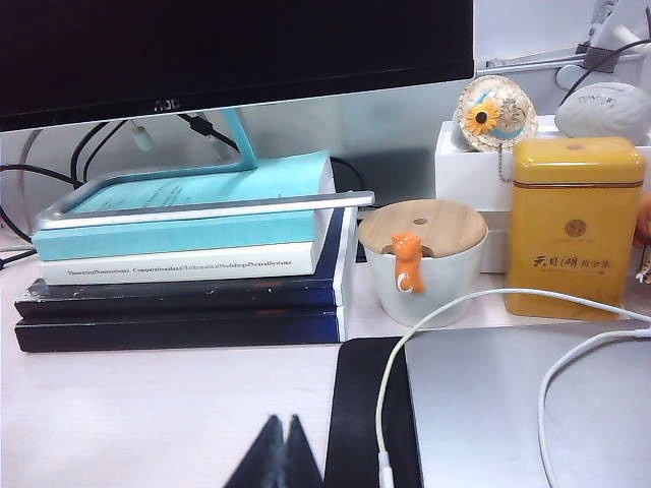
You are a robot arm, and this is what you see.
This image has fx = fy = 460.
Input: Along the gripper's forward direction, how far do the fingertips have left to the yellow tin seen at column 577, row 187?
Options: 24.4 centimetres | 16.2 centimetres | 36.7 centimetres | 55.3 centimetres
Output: 24.4 centimetres
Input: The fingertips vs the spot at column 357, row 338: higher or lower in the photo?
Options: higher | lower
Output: lower
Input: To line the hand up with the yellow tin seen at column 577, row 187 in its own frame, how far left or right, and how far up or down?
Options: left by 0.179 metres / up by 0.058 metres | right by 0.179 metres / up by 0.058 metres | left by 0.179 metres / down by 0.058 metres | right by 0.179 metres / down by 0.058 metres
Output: right by 0.179 metres / down by 0.058 metres
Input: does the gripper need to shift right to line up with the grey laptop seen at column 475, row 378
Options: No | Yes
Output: Yes
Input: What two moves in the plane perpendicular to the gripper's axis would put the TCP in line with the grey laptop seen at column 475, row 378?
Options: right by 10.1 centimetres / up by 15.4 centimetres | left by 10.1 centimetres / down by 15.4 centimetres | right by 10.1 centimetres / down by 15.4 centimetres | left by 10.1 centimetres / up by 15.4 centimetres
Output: right by 10.1 centimetres / down by 15.4 centimetres
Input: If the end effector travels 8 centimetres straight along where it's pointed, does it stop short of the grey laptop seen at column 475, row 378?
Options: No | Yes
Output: Yes
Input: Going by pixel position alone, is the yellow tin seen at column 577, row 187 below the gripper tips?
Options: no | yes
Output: no
